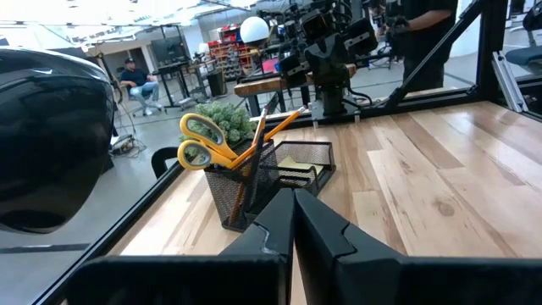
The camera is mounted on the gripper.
Using depth, how far is pixel 202,68 from pixel 400,190?
a. 479.8 centimetres
b. 728.9 centimetres

a.

Please give distance of pixel 344,15 from pixel 54,140.
a. 97.7 centimetres
b. 51.9 centimetres

b.

Pixel 54,140 and pixel 314,138: which of them is farther from the lens?
a. pixel 314,138
b. pixel 54,140

a.

Is it more than 320 centimetres from the camera to pixel 259,37?
a. Yes
b. No

b.

Seen from the camera, which is farther off, pixel 344,15 or pixel 400,190?
a. pixel 400,190
b. pixel 344,15

b.

Can you tell how far pixel 468,274 is from the camera?
a. 3.5 centimetres
b. 14.0 centimetres
c. 7.0 centimetres
d. 27.8 centimetres

a.

Quick one: depth of pixel 202,68?
a. 472.0 centimetres
b. 680.9 centimetres
c. 327.1 centimetres

a.

dist pixel 259,37 to pixel 468,274?
a. 393.7 centimetres
b. 217.8 centimetres
c. 711.7 centimetres
d. 120.5 centimetres

b.

